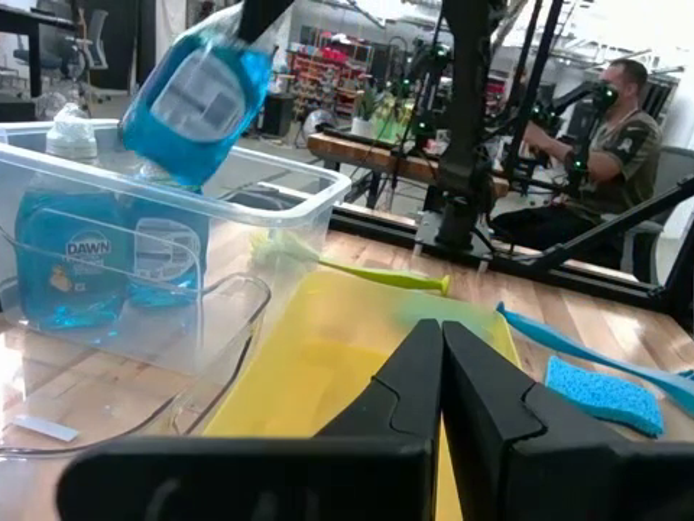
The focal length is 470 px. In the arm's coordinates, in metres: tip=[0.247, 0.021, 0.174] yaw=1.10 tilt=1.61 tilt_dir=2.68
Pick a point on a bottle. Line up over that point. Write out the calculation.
Bottle: at (193, 109)
Where the gripper would land: below the image
Error right in the image ~ -0.170 m
Error up in the image ~ 0.252 m
Image right, in the arm's axes = (cos(yaw), sin(yaw)) = (cos(1.10), sin(1.10)) = (0.454, 0.891)
Image up, in the arm's axes = (-sin(yaw), cos(yaw)) = (-0.891, 0.454)
Move = error right * image right + error up * image up = -0.170 * (0.454, 0.891) + 0.252 * (-0.891, 0.454) = (-0.302, -0.037) m
Goal = tip + move = (0.247, 0.021) + (-0.302, -0.037) = (-0.055, -0.016) m
Distance to move = sqrt((-0.302)**2 + (-0.037)**2) = 0.304 m
Lined up already (within 0.02 m)? 0.304 >= 0.02, so no
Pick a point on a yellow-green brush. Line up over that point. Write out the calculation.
Yellow-green brush: at (286, 245)
Where the gripper would land: below the image
Error right in the image ~ -0.089 m
Error up in the image ~ 0.249 m
Image right, in the arm's axes = (cos(yaw), sin(yaw)) = (cos(1.10), sin(1.10)) = (0.454, 0.891)
Image up, in the arm's axes = (-sin(yaw), cos(yaw)) = (-0.891, 0.454)
Move = error right * image right + error up * image up = -0.089 * (0.454, 0.891) + 0.249 * (-0.891, 0.454) = (-0.262, 0.034) m
Goal = tip + move = (0.247, 0.021) + (-0.262, 0.034) = (-0.015, 0.055) m
Distance to move = sqrt((-0.262)**2 + 0.034**2) = 0.264 m
Lined up already (within 0.02 m)? 0.264 >= 0.02, so no
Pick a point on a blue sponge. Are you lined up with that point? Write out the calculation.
Blue sponge: at (607, 397)
Where the gripper would land: below the image
Error right in the image ~ 0.220 m
Error up in the image ~ 0.282 m
Image right, in the arm's axes = (cos(yaw), sin(yaw)) = (cos(1.10), sin(1.10)) = (0.454, 0.891)
Image up, in the arm's axes = (-sin(yaw), cos(yaw)) = (-0.891, 0.454)
Move = error right * image right + error up * image up = 0.220 * (0.454, 0.891) + 0.282 * (-0.891, 0.454) = (-0.151, 0.324) m
Goal = tip + move = (0.247, 0.021) + (-0.151, 0.324) = (0.096, 0.345) m
Distance to move = sqrt((-0.151)**2 + 0.324**2) = 0.357 m
Lined up (within 0.02 m)? 0.357 >= 0.02, so no
